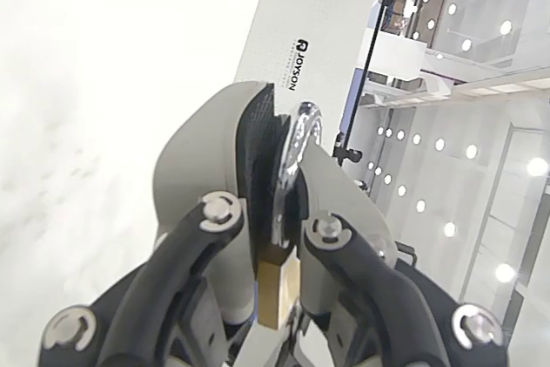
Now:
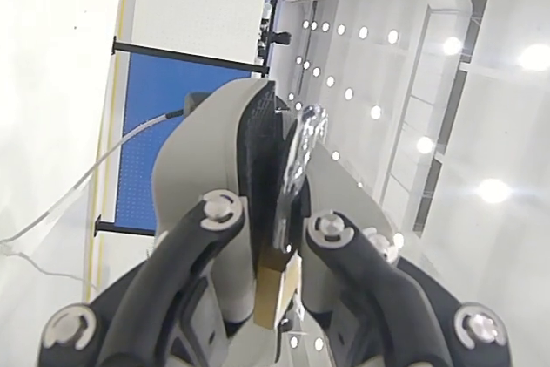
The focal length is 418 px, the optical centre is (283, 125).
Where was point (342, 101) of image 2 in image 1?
[413, 213]
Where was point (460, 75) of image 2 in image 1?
[547, 199]
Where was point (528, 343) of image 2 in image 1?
out of view
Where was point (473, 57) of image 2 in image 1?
out of view
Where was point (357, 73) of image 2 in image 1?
[431, 185]
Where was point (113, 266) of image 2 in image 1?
hidden
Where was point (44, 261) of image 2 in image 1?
hidden
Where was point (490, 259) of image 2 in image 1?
out of view
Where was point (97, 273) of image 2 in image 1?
hidden
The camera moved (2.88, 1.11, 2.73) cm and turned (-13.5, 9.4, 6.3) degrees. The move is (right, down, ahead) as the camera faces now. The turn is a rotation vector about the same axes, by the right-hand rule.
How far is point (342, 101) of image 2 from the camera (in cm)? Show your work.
In image 1: (413, 213)
Lens distortion: small
Corrected for the turn = (413, 213) rotated by (13.5, -9.4, -6.3) degrees = (342, 102)
Shift in y = 102 − 101 = 1 px, too small to triangulate
Depth by eye ≈ 683.8 cm
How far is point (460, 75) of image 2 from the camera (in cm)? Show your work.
In image 1: (547, 199)
Lens distortion: too large to triangulate
Depth by eye ≈ 493.5 cm
